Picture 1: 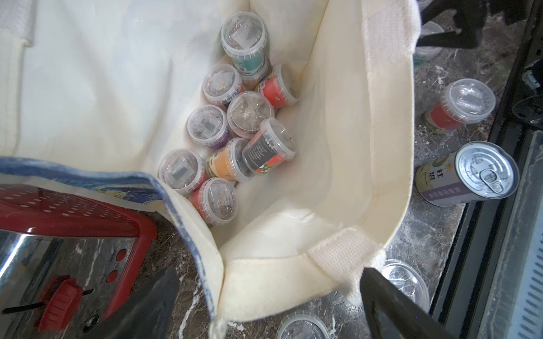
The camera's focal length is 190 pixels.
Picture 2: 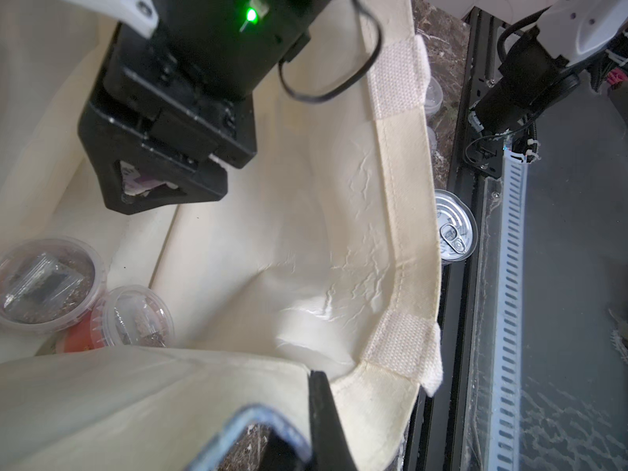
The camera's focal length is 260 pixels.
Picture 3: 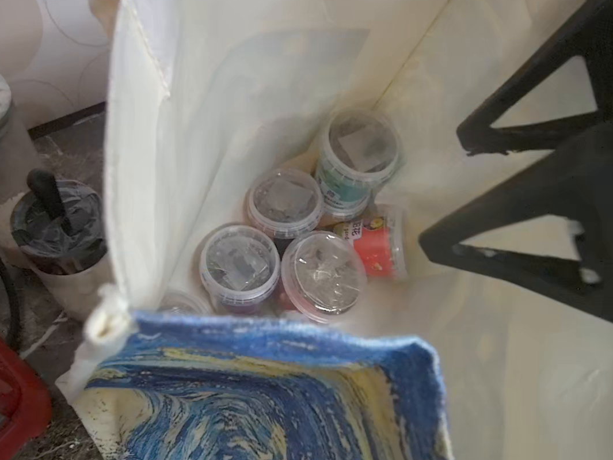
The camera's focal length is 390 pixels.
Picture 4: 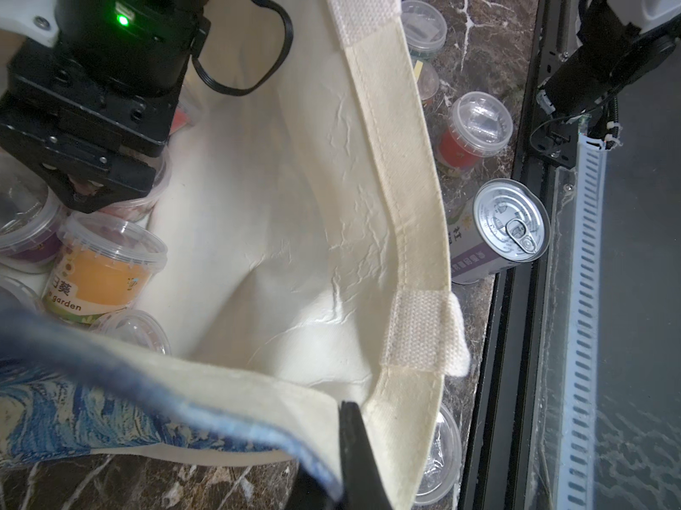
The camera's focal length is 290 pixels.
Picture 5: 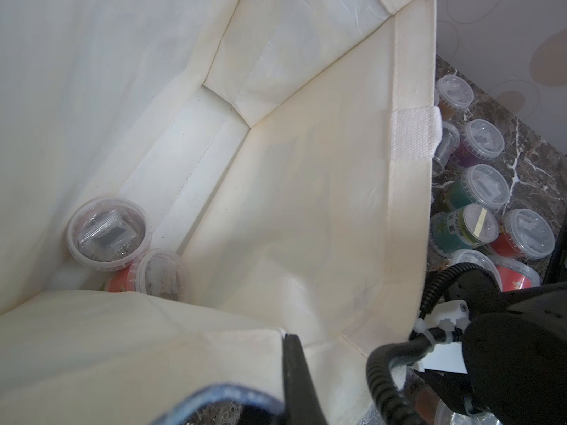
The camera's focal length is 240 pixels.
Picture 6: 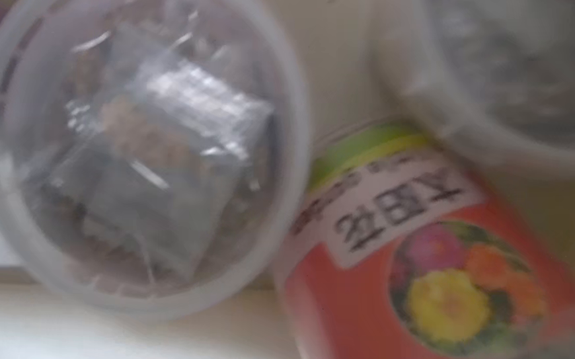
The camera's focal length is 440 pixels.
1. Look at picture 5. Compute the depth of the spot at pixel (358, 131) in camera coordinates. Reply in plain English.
Approximately 19.8cm.
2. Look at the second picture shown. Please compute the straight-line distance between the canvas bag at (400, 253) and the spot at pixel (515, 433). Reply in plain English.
Straight line: 29.9cm.
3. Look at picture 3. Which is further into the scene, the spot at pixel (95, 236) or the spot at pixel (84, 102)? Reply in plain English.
Looks like the spot at pixel (84, 102).
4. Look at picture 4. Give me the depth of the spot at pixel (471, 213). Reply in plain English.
Around 25.2cm.
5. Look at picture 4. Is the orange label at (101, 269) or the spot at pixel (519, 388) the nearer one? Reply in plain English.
The orange label at (101, 269) is nearer.
